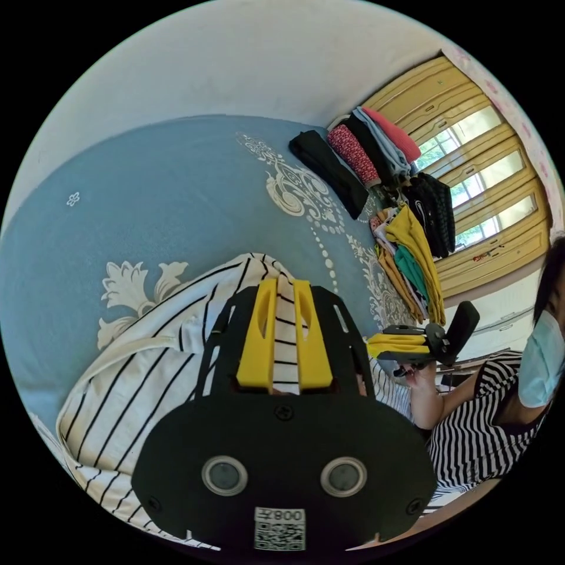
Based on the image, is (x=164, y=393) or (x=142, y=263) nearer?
(x=164, y=393)

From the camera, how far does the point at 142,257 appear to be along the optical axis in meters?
0.153

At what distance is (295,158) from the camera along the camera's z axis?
429 mm

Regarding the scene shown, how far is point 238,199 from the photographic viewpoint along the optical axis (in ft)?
0.852

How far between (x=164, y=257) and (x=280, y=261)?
17.4cm

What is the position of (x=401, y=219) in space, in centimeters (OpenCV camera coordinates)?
(41.0, -24.2, 46.4)

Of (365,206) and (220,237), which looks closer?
(220,237)

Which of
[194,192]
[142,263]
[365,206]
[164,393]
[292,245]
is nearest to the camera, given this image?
[164,393]

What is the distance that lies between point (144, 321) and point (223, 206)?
0.667 feet

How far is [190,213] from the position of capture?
0.204 metres

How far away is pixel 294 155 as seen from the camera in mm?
432

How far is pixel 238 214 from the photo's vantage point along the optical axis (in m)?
0.251

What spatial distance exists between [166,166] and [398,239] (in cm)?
62.5

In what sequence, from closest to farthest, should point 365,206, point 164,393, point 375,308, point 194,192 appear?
point 164,393 → point 194,192 → point 375,308 → point 365,206

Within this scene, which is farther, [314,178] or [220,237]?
[314,178]

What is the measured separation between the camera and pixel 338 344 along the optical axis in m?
0.076

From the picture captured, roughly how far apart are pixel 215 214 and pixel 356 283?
1.106 feet

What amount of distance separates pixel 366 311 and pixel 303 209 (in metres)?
0.286

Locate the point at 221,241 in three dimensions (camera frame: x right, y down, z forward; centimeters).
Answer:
(-9.0, -6.9, 22.2)

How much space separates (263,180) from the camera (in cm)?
30.9

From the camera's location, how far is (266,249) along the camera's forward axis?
26.4cm

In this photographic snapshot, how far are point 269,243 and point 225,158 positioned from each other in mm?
221

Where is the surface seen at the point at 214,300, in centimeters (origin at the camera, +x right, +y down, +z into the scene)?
(-8.1, 1.3, 18.1)
